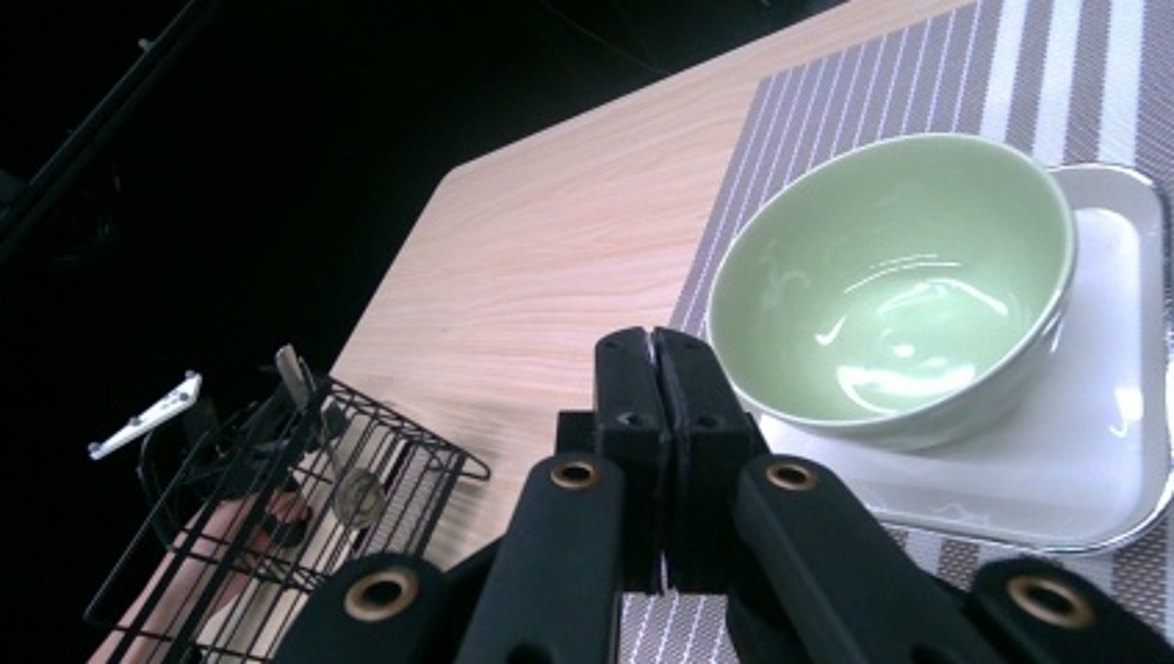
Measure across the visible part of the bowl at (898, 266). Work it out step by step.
Real span: about 12.0 cm
Opposite edges: (731, 248), (1058, 321)
Span in the image = sqrt((1058 - 731)^2 + (321 - 248)^2) = 335 px
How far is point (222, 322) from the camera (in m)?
1.134
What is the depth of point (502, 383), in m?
0.454
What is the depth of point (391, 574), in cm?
5.8
